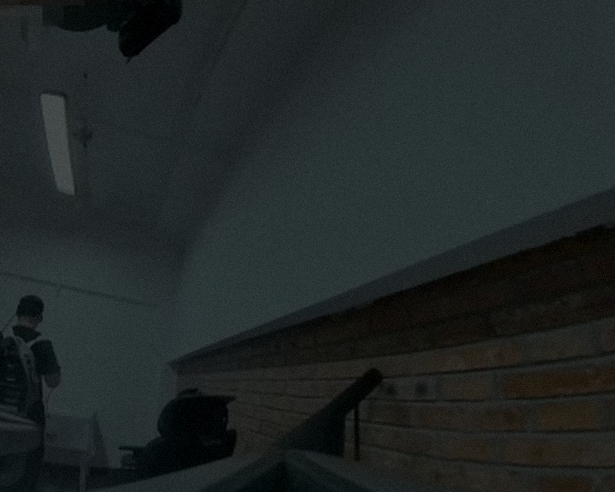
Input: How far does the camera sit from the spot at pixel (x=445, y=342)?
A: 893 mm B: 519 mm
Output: B
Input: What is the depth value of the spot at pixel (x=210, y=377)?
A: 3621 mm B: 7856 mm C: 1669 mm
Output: C
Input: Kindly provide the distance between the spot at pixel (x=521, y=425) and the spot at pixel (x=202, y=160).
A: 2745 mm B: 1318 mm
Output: A
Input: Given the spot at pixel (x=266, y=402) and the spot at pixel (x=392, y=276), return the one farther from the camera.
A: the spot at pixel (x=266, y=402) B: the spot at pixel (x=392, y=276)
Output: A
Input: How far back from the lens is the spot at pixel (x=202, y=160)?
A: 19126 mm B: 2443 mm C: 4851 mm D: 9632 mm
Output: B
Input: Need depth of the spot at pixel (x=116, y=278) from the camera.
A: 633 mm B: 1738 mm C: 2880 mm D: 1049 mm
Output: C
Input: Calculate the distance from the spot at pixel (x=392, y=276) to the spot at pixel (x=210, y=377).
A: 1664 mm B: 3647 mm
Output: A
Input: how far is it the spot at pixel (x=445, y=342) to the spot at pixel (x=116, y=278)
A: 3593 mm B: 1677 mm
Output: A
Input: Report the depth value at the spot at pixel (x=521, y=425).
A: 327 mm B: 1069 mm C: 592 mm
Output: A
